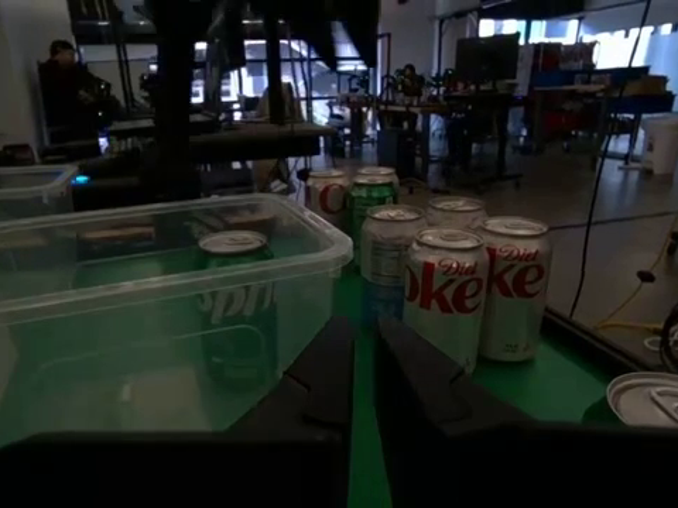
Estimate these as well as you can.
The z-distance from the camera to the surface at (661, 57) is 4.38m.
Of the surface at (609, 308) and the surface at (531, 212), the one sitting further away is the surface at (531, 212).
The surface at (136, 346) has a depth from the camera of 0.25m.
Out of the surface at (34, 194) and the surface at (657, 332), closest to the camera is the surface at (34, 194).
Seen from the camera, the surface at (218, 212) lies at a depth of 0.41m.
